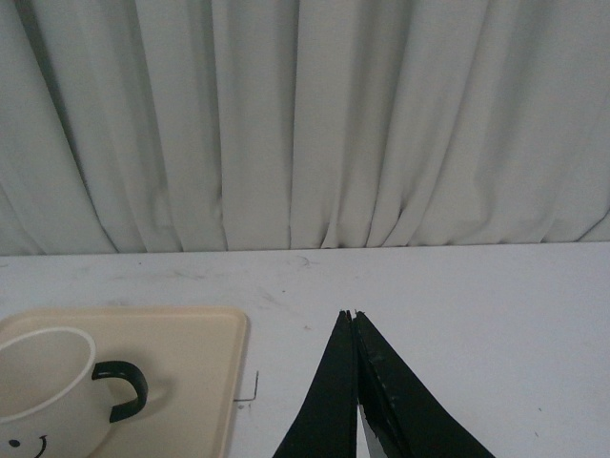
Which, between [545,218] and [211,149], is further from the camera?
[545,218]

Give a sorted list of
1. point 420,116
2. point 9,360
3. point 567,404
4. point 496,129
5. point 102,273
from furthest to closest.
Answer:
point 102,273 → point 496,129 → point 420,116 → point 567,404 → point 9,360

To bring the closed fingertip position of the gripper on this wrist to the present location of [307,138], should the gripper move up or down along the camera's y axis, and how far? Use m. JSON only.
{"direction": "up", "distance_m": 0.144}

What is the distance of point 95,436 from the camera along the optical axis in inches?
12.68

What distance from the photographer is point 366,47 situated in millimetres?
449

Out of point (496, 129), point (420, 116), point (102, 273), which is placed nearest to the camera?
point (420, 116)

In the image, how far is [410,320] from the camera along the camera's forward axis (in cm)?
48.9

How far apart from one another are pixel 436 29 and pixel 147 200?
43.3 cm

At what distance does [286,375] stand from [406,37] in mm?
408

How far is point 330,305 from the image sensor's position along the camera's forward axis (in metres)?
0.512

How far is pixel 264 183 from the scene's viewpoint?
0.536m

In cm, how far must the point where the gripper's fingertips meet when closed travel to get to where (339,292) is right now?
44.2

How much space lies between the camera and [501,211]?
1.937 ft

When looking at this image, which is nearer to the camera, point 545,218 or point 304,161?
point 304,161

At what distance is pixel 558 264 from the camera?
595 millimetres

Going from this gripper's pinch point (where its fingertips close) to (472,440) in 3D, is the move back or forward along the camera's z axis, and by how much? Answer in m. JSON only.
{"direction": "back", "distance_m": 0.041}

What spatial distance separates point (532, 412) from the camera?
14.61 inches

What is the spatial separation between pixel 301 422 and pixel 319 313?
44.2cm

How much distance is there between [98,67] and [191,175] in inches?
6.37

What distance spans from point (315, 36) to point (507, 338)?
421mm

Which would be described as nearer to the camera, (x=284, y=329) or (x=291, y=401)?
(x=291, y=401)

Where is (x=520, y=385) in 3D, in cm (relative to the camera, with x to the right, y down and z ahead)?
(23.0, 16.1, 40.0)

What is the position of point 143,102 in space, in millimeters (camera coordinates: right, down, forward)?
(-200, -162, 467)

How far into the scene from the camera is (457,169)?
0.542 meters

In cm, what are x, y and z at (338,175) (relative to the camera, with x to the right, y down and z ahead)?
(4.6, -8.0, 51.8)

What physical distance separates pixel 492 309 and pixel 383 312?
147 mm

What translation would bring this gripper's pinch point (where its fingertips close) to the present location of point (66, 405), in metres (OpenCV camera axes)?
(-0.180, 0.101, 0.171)
